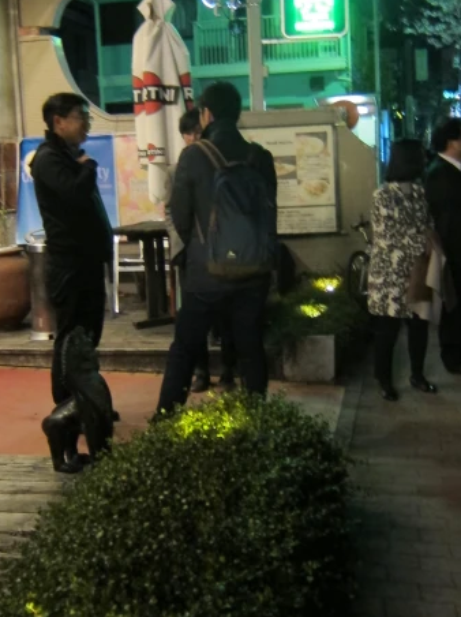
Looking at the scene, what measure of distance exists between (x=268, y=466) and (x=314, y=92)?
26.9 m

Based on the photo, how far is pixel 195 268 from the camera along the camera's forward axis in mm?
4712

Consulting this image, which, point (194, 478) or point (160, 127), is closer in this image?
point (194, 478)

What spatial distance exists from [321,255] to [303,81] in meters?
21.7

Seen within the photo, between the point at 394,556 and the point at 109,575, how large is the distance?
6.08 ft

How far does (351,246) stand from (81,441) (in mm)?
4418

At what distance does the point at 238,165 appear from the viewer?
460 centimetres

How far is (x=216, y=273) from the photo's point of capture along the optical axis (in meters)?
4.55

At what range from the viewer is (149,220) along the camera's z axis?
30.5 ft

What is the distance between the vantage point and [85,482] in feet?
10.9

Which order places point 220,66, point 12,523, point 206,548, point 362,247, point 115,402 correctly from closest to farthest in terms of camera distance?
1. point 206,548
2. point 12,523
3. point 115,402
4. point 362,247
5. point 220,66

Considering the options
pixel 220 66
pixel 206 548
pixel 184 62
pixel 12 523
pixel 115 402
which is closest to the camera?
pixel 206 548

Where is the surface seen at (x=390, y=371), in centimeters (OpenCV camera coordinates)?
(116, 46, 659)

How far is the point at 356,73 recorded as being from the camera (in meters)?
28.3

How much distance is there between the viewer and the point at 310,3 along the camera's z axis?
416 inches

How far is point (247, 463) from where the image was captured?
10.9 ft

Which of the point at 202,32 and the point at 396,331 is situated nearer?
the point at 396,331

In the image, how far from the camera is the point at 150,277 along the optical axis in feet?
26.0

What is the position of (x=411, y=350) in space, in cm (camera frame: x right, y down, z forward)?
(133, 31, 667)

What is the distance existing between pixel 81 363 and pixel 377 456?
1958 mm

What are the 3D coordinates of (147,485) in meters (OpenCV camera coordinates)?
(-0.28, 0.60, 3.12)

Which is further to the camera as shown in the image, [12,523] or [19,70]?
[19,70]

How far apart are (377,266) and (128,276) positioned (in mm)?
4293
